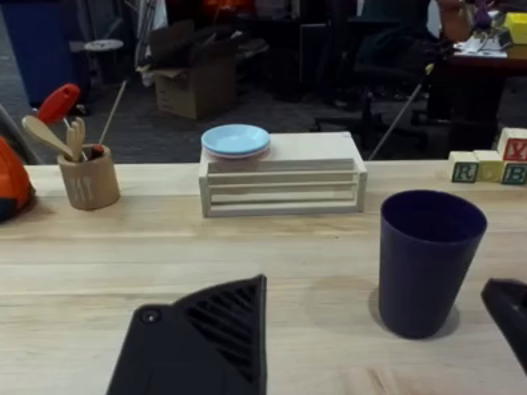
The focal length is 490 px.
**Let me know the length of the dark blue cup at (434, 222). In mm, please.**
116 millimeters

